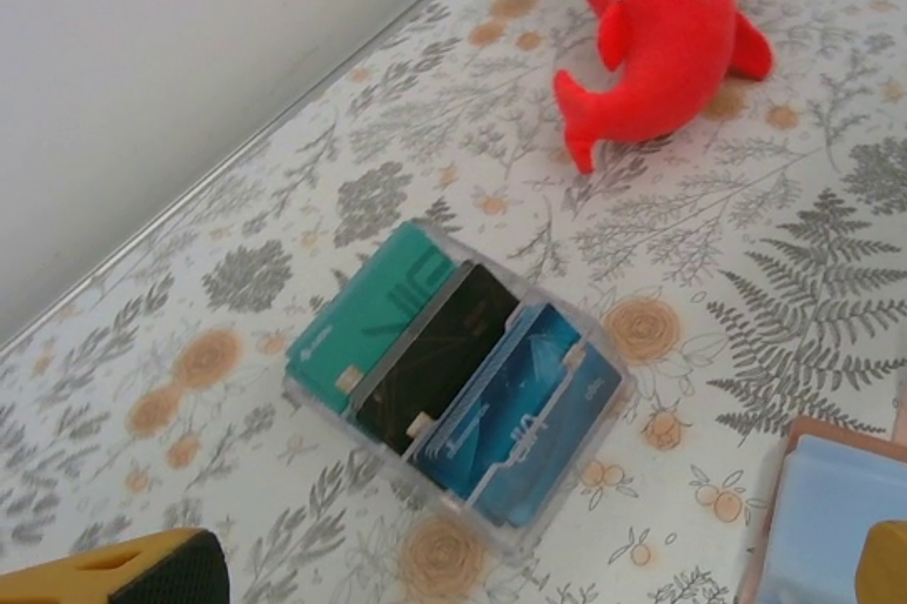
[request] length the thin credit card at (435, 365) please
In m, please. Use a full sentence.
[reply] The span of the thin credit card at (435, 365) along its longest direction is 0.088 m.
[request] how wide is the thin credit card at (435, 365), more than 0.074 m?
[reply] no
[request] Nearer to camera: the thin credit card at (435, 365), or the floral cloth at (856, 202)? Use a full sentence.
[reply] Comparing the thin credit card at (435, 365) with the floral cloth at (856, 202), the nearer to the camera is the thin credit card.
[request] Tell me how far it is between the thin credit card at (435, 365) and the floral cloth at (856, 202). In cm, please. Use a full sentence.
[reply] The distance of the thin credit card at (435, 365) from the floral cloth at (856, 202) is about 24.7 cm.
